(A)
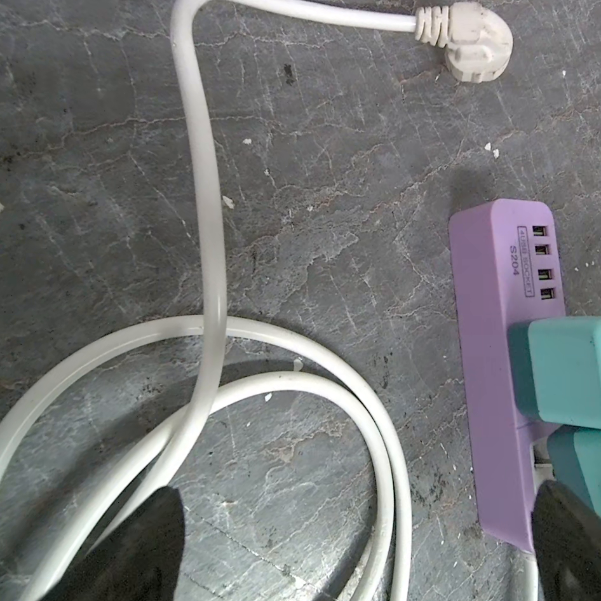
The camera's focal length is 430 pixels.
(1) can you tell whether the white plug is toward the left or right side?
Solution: right
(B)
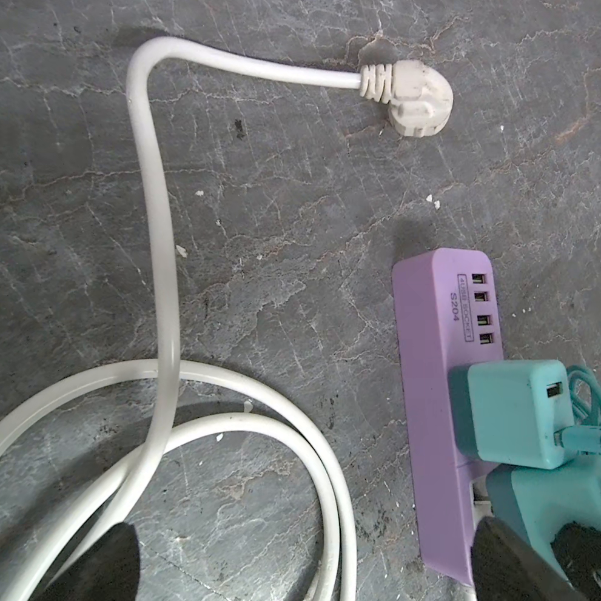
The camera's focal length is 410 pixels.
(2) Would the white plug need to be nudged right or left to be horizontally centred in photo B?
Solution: left
